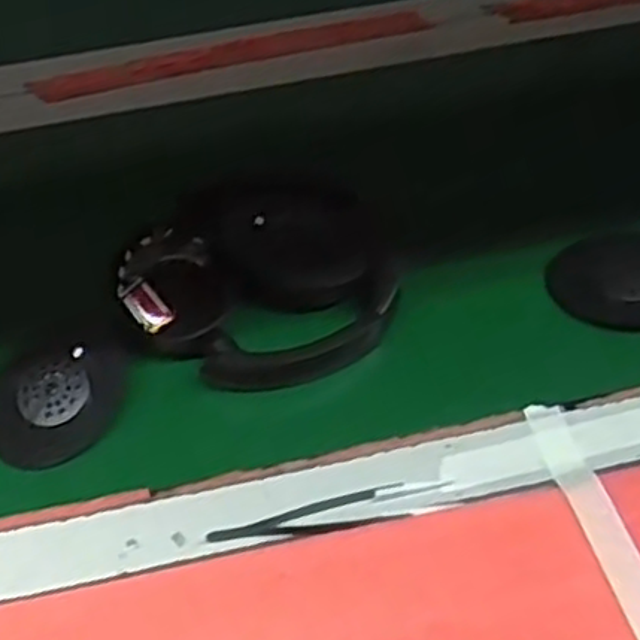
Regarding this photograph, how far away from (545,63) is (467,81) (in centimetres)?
7.2

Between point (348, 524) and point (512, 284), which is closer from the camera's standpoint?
point (348, 524)

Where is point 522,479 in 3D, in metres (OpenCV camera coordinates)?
(0.102, 0.080, 0.475)

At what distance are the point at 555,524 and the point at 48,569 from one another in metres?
0.25

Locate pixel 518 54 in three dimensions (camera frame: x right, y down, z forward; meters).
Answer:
(0.163, -0.219, 0.759)

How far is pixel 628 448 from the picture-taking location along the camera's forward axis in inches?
19.11

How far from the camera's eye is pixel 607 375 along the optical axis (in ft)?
1.78

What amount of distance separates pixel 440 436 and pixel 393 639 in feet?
0.36

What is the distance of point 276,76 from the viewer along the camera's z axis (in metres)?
0.70

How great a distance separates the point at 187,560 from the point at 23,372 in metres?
0.14

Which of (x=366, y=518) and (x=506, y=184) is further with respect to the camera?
(x=506, y=184)

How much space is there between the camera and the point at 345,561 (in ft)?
1.45

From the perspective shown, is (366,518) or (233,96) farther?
(233,96)

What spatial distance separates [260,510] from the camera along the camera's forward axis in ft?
1.50

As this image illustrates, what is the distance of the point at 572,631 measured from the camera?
41.9 centimetres

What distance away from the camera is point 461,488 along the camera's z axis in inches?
18.64

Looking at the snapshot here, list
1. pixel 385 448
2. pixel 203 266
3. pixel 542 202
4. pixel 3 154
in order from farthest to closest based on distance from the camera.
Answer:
pixel 3 154 → pixel 542 202 → pixel 203 266 → pixel 385 448

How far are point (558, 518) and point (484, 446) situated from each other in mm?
53

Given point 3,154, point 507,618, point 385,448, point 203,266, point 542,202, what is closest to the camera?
point 507,618

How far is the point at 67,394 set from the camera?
0.49 m

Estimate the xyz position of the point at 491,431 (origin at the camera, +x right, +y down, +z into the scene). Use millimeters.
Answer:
(89, 58, 489)

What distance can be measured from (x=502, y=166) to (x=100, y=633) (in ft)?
1.60

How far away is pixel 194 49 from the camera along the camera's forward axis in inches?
27.14
